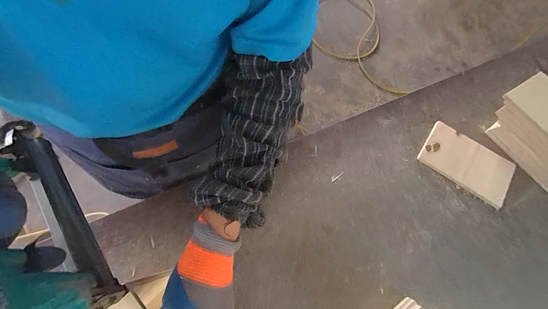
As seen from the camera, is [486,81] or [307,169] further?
[486,81]

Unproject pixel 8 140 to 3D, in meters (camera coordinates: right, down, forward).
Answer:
(-0.291, -0.016, 0.270)

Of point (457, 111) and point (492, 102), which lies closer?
point (492, 102)

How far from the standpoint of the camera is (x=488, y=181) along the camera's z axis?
52.5 centimetres

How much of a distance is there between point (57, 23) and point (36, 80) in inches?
2.93

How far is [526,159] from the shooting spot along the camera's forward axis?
1.791 ft

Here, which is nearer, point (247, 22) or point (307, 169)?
point (247, 22)

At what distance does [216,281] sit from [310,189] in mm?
303

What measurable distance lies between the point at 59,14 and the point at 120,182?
1.289ft

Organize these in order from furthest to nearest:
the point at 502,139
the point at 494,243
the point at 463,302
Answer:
the point at 502,139 > the point at 494,243 > the point at 463,302

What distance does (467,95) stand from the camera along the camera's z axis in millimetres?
635

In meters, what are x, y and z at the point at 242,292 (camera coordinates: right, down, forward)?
(-0.057, 0.247, 0.440)

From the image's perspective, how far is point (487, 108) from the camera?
22.49 inches

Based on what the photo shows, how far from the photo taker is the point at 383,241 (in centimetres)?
48.5

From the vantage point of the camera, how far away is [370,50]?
63.93 inches

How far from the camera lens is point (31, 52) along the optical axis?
0.196 meters

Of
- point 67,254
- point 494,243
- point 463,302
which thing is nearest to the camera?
point 67,254

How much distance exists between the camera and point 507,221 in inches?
20.27

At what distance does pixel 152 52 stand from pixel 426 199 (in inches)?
21.82

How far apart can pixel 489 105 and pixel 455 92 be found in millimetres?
99

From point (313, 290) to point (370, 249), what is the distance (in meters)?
0.136

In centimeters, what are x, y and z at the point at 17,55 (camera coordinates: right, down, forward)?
(-20.8, -8.0, 19.9)

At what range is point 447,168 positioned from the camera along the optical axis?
1.744ft
